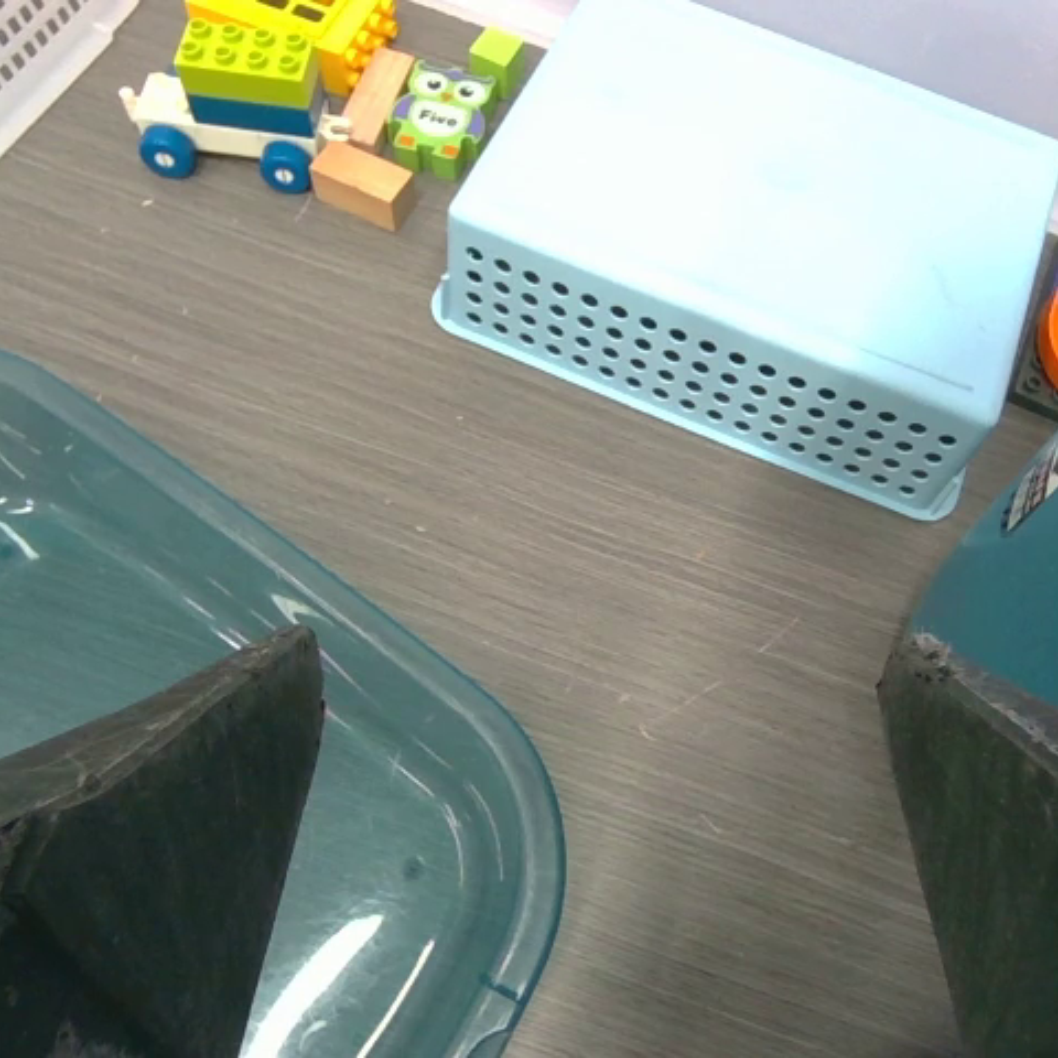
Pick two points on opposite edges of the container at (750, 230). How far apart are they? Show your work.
True size ≈ 26.2 cm
Opposite edges: (492, 140), (1017, 341)
Apparent size = sqrt((1017 - 492)^2 + (341 - 140)^2) = 562 px
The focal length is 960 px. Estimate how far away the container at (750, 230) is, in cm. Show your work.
Distance = focal length * true size / apparent size = 960 * 26.2 / 562 = 44.8 cm
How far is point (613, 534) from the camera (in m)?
0.47
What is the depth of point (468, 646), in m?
0.44
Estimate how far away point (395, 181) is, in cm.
50.7
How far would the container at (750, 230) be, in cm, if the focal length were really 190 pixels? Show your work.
Distance = focal length * true size / apparent size = 190 * 26.2 / 562 = 8.9 cm
